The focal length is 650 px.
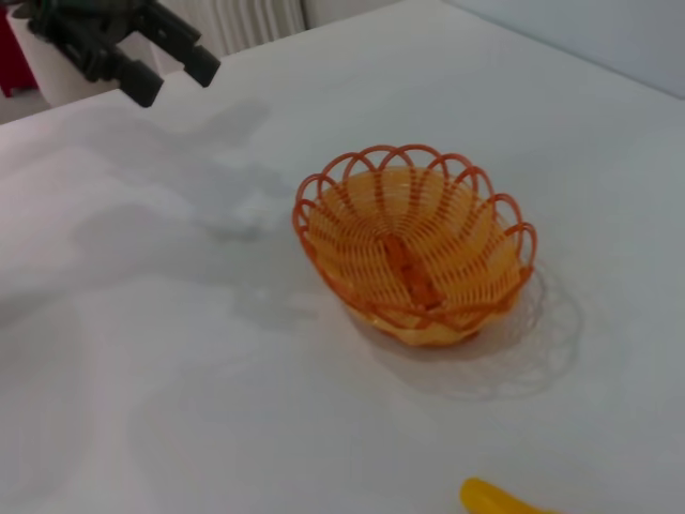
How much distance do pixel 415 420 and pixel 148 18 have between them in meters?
0.303

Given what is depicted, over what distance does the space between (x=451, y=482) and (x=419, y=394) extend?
52 millimetres

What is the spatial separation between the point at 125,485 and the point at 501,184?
0.313m

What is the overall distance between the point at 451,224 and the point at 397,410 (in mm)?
139

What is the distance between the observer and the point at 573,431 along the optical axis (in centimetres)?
30.2

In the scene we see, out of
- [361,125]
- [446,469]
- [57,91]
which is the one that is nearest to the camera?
[446,469]

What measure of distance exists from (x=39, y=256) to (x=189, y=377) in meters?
0.203

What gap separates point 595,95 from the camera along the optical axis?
0.553 metres

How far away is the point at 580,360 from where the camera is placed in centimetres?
33.4

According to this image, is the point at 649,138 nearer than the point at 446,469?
No

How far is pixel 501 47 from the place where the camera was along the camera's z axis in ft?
2.180

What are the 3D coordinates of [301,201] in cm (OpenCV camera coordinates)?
(-3.0, -3.5, 40.7)

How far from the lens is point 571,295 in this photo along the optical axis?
371mm

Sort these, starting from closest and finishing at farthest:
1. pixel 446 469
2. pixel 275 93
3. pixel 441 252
pixel 446 469 < pixel 441 252 < pixel 275 93

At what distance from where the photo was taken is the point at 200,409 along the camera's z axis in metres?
0.347

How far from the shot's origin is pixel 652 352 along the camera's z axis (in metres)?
0.330

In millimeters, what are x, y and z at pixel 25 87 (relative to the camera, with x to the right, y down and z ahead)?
(-1328, -701, 2691)

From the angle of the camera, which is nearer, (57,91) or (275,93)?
(275,93)

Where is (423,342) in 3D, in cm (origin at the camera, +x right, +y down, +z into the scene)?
(3.9, 4.4, 34.0)

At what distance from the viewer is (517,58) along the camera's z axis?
639 mm

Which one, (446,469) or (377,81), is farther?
(377,81)

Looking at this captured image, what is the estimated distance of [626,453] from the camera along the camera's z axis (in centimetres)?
28.9

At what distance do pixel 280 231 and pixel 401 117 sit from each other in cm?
18.2
